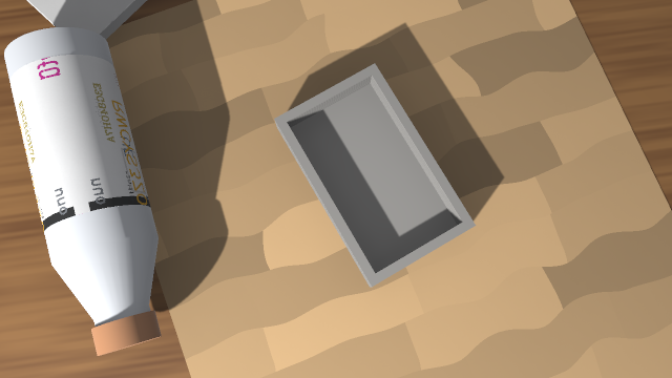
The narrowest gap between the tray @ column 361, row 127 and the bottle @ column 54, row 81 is 0.073 meters.
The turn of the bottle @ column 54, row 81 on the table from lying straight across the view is 73°.
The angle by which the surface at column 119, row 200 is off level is 44°.
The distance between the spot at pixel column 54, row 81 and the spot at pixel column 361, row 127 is 0.156 meters.
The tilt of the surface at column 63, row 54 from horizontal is 24°.
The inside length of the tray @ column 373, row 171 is 0.092 meters.
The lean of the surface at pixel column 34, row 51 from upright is 84°.
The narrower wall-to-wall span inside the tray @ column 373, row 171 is 0.052 meters.
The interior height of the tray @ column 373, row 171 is 0.013 meters.
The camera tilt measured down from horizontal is 80°.
